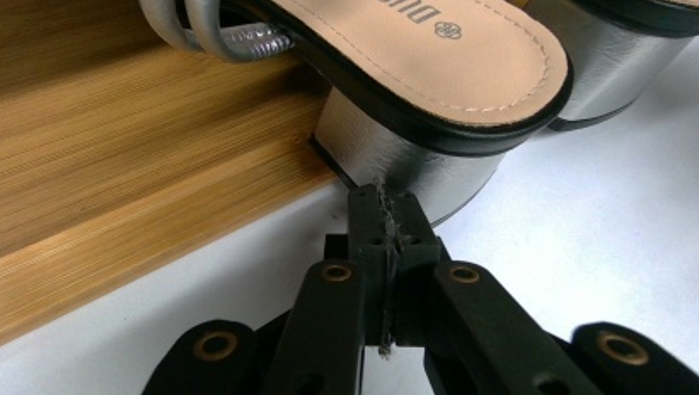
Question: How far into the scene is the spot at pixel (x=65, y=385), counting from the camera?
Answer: 10 cm

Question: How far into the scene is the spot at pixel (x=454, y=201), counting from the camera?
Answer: 10 cm

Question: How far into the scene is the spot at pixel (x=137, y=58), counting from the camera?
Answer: 15 cm

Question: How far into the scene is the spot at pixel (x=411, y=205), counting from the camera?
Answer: 9 cm

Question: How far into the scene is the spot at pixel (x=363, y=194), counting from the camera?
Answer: 10 cm

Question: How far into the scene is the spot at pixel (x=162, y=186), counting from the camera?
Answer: 12 cm

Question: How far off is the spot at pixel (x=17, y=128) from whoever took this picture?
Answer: 13 cm

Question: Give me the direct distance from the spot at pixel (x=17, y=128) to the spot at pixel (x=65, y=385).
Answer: 9 cm

